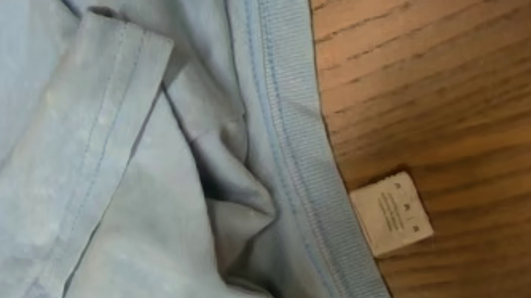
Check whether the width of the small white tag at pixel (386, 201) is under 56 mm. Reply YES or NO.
YES

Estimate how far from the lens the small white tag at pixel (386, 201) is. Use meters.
0.196

